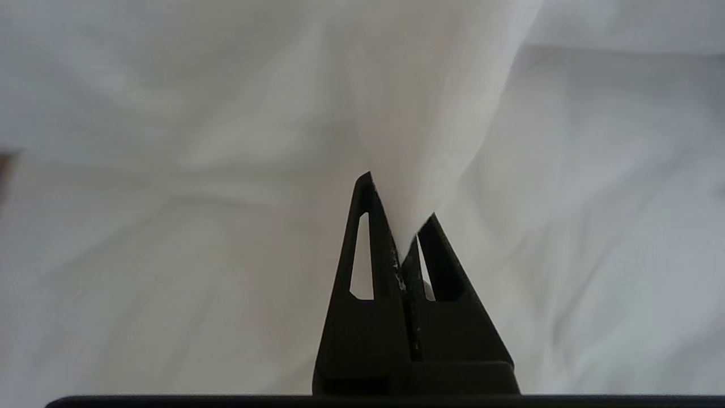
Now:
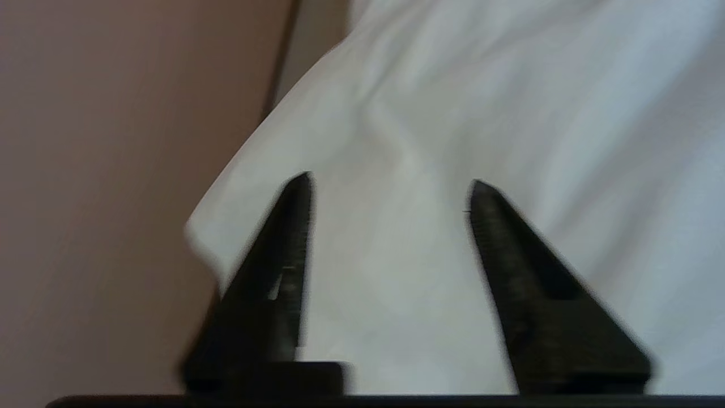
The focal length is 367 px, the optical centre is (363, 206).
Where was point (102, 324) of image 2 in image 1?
out of view
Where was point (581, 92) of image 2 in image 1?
out of view
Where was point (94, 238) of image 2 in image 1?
out of view
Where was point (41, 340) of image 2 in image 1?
out of view
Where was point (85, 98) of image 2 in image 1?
out of view
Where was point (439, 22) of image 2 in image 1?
out of view
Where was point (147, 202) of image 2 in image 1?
out of view
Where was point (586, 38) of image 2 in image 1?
out of view
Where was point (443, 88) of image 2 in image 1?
out of view
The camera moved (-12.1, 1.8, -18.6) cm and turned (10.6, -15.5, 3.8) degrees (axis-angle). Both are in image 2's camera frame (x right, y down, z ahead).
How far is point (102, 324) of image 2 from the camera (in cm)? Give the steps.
In image 1: out of view, so can't triangulate
Depth by eye ≈ 90.1 cm
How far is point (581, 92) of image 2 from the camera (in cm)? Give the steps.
In image 1: out of view, so can't triangulate
Depth by eye ≈ 23.5 cm
